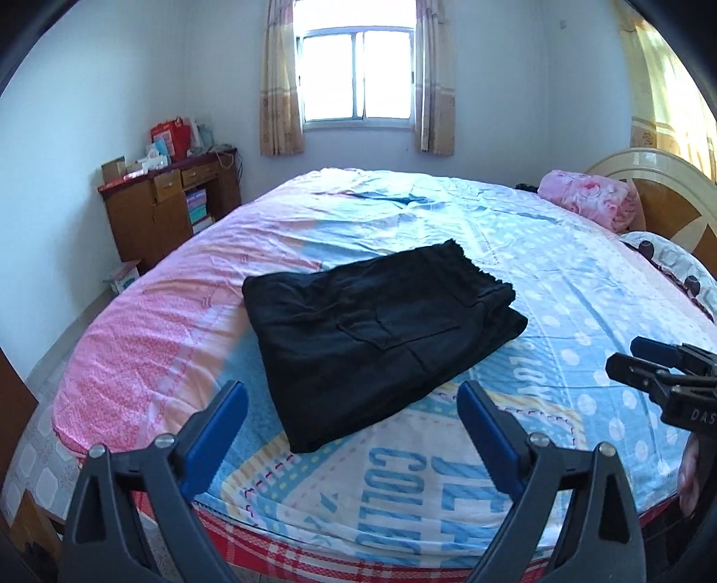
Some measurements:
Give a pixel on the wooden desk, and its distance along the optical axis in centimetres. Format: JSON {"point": [166, 202], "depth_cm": 133.8}
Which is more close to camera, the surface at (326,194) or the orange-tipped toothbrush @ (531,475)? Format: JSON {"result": null}
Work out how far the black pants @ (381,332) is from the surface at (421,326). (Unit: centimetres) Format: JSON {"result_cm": 4.2}
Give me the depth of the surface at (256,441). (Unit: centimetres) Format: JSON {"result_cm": 20.9}
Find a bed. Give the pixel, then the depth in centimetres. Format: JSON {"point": [560, 292], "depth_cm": 37.8}
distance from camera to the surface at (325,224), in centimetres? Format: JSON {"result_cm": 55.8}
